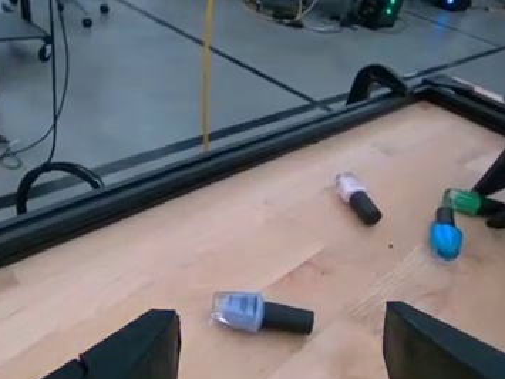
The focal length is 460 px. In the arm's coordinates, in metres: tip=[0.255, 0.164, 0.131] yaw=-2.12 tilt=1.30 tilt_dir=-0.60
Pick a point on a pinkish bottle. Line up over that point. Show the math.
Pinkish bottle: at (357, 197)
Spot straight below the gripper: below the image
Error right in the image ~ 0.117 m
Error up in the image ~ 0.271 m
Image right, in the arm's axes = (cos(yaw), sin(yaw)) = (cos(-2.12), sin(-2.12)) = (-0.522, -0.853)
Image up, in the arm's axes = (-sin(yaw), cos(yaw)) = (0.853, -0.522)
Move = error right * image right + error up * image up = 0.117 * (-0.522, -0.853) + 0.271 * (0.853, -0.522) = (0.170, -0.241) m
Target = tip + move = (0.255, 0.164) + (0.170, -0.241) = (0.425, -0.077) m
Length of the move = sqrt(0.170**2 + (-0.241)**2) = 0.295 m
Lined up before moving (within 0.02 m)? 0.295 >= 0.02, so no
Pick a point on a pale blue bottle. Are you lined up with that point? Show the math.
Pale blue bottle: at (259, 314)
Spot straight below the gripper: below the image
Error right in the image ~ 0.025 m
Error up in the image ~ 0.122 m
Image right, in the arm's axes = (cos(yaw), sin(yaw)) = (cos(-2.12), sin(-2.12)) = (-0.522, -0.853)
Image up, in the arm's axes = (-sin(yaw), cos(yaw)) = (0.853, -0.522)
Move = error right * image right + error up * image up = 0.025 * (-0.522, -0.853) + 0.122 * (0.853, -0.522) = (0.091, -0.085) m
Target = tip + move = (0.255, 0.164) + (0.091, -0.085) = (0.346, 0.079) m
Length of the move = sqrt(0.091**2 + (-0.085)**2) = 0.125 m
Lined up (within 0.02 m)? 0.125 >= 0.02, so no
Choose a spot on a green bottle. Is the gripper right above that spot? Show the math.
Green bottle: at (465, 201)
Spot straight below the gripper: below the image
Error right in the image ~ 0.230 m
Error up in the image ~ 0.297 m
Image right, in the arm's axes = (cos(yaw), sin(yaw)) = (cos(-2.12), sin(-2.12)) = (-0.522, -0.853)
Image up, in the arm's axes = (-sin(yaw), cos(yaw)) = (0.853, -0.522)
Move = error right * image right + error up * image up = 0.230 * (-0.522, -0.853) + 0.297 * (0.853, -0.522) = (0.133, -0.351) m
Target = tip + move = (0.255, 0.164) + (0.133, -0.351) = (0.388, -0.187) m
Length of the move = sqrt(0.133**2 + (-0.351)**2) = 0.375 m
Lined up (within 0.02 m)? 0.375 >= 0.02, so no
